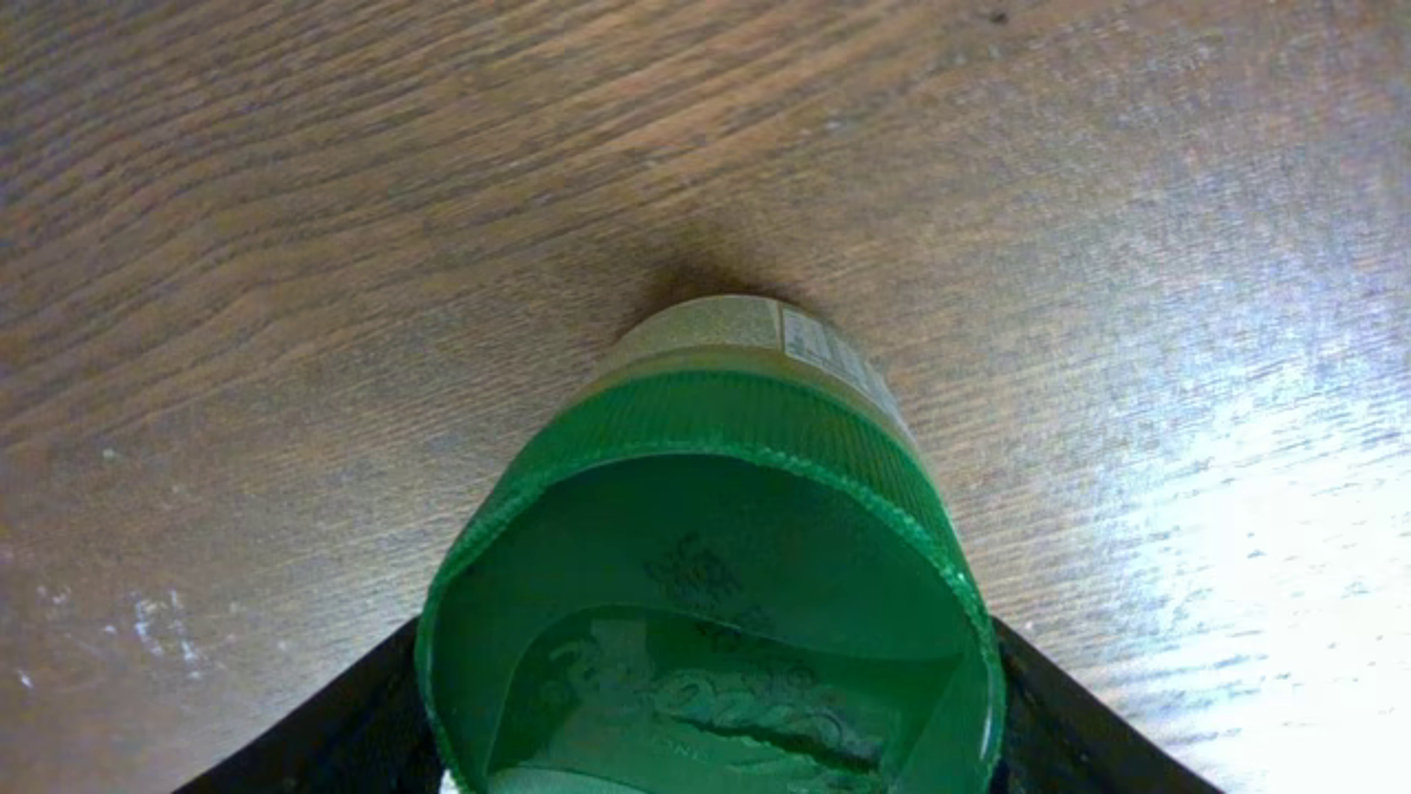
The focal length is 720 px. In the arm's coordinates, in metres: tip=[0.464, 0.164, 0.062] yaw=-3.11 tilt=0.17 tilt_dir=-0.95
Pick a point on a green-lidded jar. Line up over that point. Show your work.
Green-lidded jar: pixel (708, 631)
Going straight down, the gripper lands at: (697, 657)
Error right in the picture: about 0.002 m
Error up in the picture: about 0.009 m
Picture right, in the arm's axes = (cos(yaw), sin(yaw)) = (cos(-3.11), sin(-3.11)) = (-1.000, -0.032)
Picture up, in the arm's axes = (-sin(yaw), cos(yaw)) = (0.032, -1.000)
Move = error right * picture right + error up * picture up = 0.002 * (-1.000, -0.032) + 0.009 * (0.032, -1.000) = (-0.002, -0.009) m
Goal = tip + move = (0.464, 0.164) + (-0.002, -0.009) = (0.462, 0.155) m
Distance to move = sqrt((-0.002)^2 + (-0.009)^2) = 0.009 m
Lined up before the move (within 0.02 m)? 0.009 < 0.02, so yes
